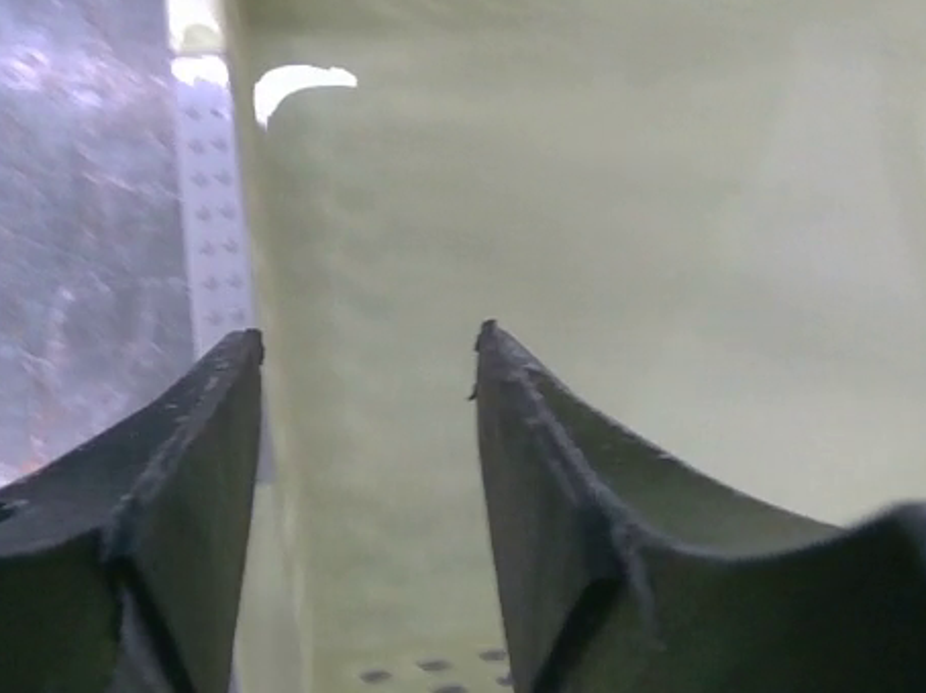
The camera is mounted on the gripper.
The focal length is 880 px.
Input: Should the hand be moved left or right to match up with the basket @ (708, 66)?
Output: Right.
Input: How far ahead of your fingertips is the basket @ (708, 66), counting only the way the gripper faces?
Output: Approximately 135mm.
